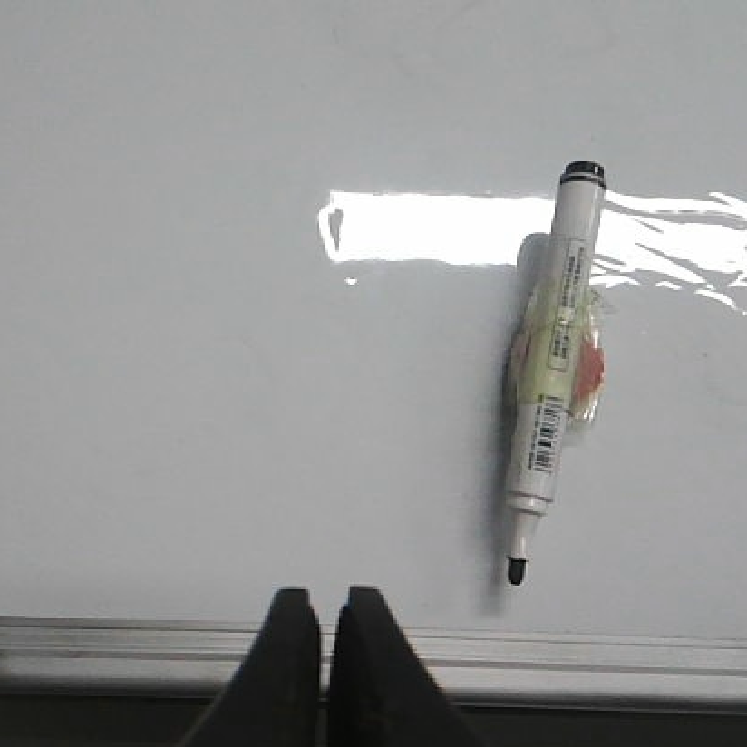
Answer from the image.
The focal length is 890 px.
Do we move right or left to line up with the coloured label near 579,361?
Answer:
right
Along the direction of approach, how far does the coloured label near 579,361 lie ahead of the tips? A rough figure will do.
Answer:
0.17 metres
